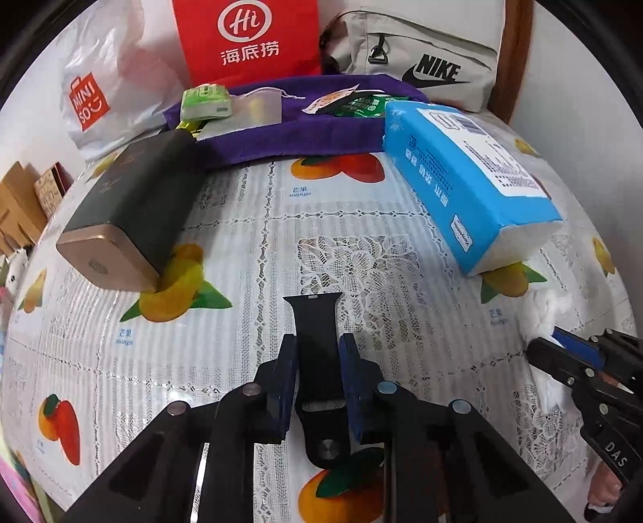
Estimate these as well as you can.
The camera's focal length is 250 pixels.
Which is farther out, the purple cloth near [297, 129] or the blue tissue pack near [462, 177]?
purple cloth
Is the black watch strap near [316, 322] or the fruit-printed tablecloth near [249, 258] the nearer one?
black watch strap
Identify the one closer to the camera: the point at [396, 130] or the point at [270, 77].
point at [396, 130]
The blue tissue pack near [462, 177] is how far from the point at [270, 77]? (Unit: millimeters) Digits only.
372
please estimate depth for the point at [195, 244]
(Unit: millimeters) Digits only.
167
